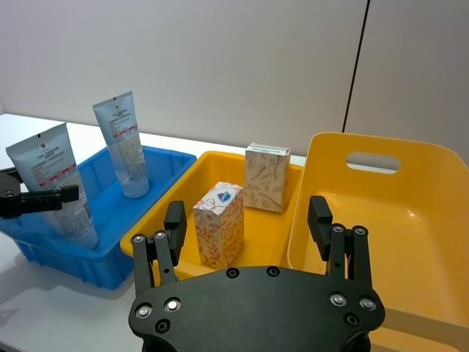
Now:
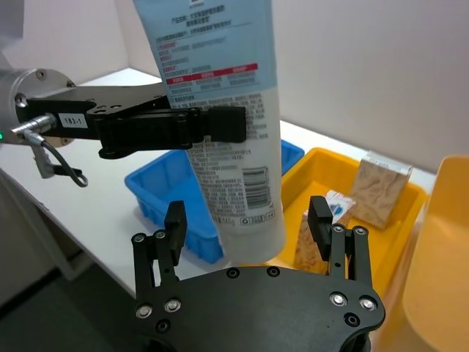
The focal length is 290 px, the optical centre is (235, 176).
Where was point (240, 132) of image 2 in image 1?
moved
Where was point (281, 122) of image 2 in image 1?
[178, 139]
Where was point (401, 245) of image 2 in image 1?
[291, 217]
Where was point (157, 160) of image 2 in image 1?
hidden
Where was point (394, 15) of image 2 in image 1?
[249, 26]
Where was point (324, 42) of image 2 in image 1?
[197, 56]
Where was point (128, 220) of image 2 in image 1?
[8, 269]
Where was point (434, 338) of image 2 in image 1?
hidden
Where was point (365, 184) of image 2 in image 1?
[254, 173]
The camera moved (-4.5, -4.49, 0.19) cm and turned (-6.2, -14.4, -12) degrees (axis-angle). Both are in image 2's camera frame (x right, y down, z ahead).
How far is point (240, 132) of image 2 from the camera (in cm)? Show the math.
In image 1: it moved, so can't triangulate
Depth by eye ≈ 15.5 cm
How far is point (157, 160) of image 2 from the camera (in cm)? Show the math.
In image 1: hidden, so can't triangulate
Depth by eye ≈ 45.9 cm
